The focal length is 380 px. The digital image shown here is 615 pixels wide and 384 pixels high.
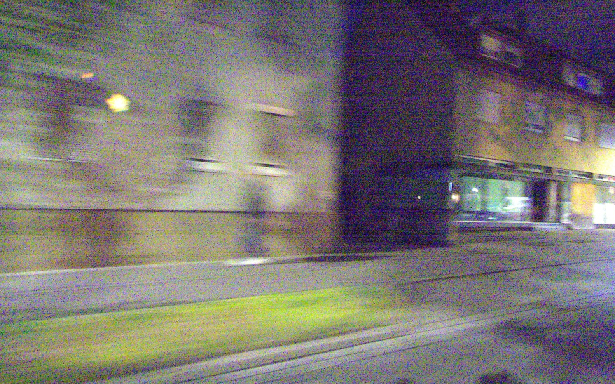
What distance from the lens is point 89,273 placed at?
261 inches

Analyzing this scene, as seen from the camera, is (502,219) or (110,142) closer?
(110,142)

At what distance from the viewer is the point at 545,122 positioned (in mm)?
20424

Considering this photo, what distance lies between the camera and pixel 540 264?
28.6 feet

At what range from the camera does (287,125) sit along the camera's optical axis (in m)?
9.13

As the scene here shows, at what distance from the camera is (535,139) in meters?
20.0

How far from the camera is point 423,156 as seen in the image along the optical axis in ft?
60.7

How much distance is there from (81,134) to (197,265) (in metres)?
3.09

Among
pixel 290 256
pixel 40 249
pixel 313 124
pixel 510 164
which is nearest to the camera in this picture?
pixel 40 249

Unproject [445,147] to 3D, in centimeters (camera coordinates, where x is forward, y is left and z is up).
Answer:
(1708, -617, 192)

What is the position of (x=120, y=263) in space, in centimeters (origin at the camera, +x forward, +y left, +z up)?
(729, 353, -130)

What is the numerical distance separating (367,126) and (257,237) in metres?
15.5

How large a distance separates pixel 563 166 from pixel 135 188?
2313 cm

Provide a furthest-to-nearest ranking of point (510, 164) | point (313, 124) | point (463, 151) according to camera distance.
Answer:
point (510, 164), point (463, 151), point (313, 124)

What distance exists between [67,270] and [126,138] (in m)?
2.53

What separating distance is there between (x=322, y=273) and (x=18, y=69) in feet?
16.9

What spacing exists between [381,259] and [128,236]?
5.27 meters

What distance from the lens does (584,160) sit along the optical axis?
22548mm

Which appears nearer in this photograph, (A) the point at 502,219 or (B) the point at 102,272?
(B) the point at 102,272

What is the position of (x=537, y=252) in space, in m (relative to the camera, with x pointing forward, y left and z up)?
(10.29, -6.32, -1.61)

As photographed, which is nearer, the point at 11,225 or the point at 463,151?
the point at 11,225

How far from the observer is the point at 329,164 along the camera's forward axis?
32.0 ft

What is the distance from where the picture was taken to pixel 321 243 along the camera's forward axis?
9.52m
